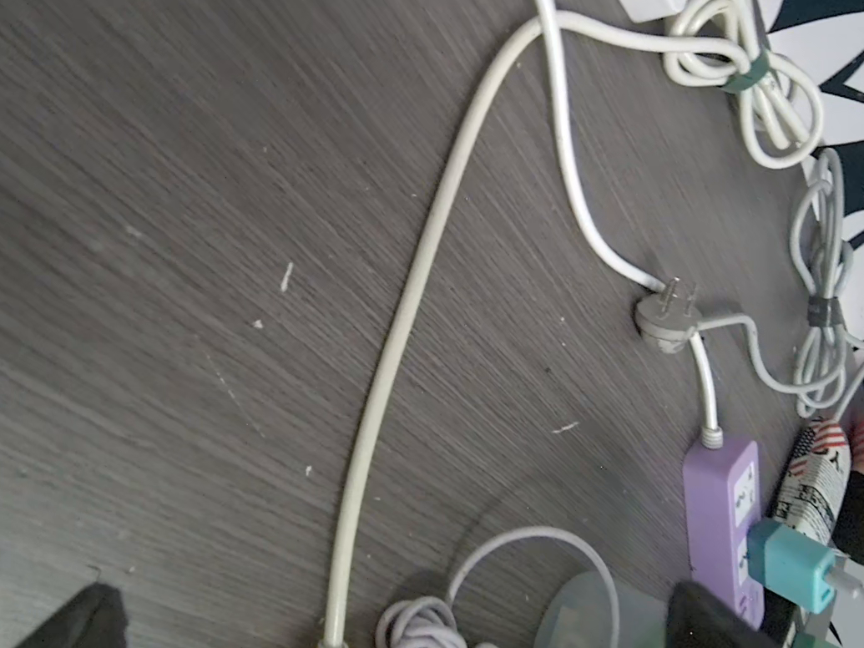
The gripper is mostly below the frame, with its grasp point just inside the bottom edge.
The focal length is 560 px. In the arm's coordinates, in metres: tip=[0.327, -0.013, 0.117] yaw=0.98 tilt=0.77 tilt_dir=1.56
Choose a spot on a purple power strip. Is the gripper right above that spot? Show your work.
Purple power strip: at (720, 472)
Where the gripper would land: (177, 455)
Error right in the picture ≈ 0.349 m
Error up in the picture ≈ -0.081 m
Picture right, in the arm's axes = (cos(yaw), sin(yaw)) = (cos(0.98), sin(0.98)) = (0.557, 0.830)
Picture up, in the arm's axes = (-sin(yaw), cos(yaw)) = (-0.830, 0.557)
Move = error right × picture right + error up × picture up = 0.349 × (0.557, 0.830) + (-0.081) × (-0.830, 0.557) = (0.262, 0.245) m
Target = tip + move = (0.327, -0.013) + (0.262, 0.245) = (0.589, 0.232) m
Length of the move = √(0.262² + 0.245²) = 0.359 m
Lined up (within 0.02 m)? 0.359 ≥ 0.02, so no
